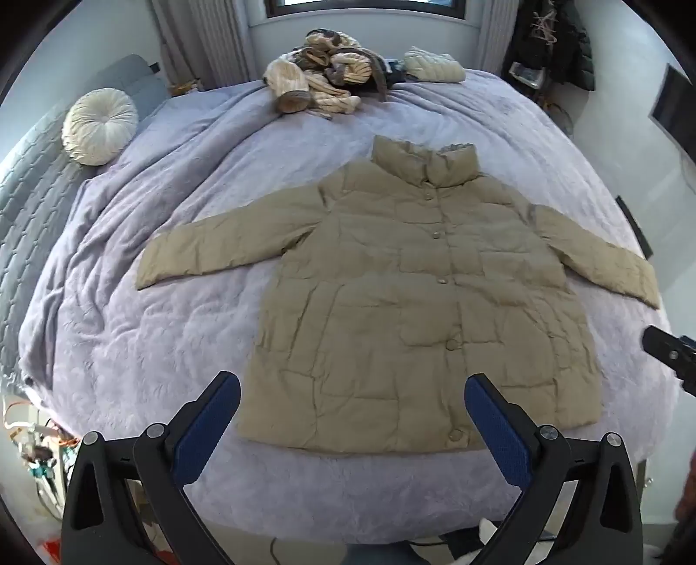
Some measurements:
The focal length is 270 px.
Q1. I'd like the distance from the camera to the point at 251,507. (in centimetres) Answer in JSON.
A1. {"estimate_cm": 26.4}

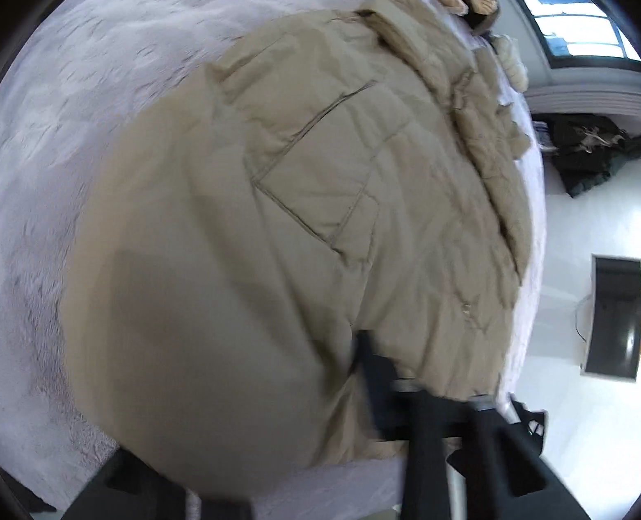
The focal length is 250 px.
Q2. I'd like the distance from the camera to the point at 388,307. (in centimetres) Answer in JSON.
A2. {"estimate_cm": 12.8}

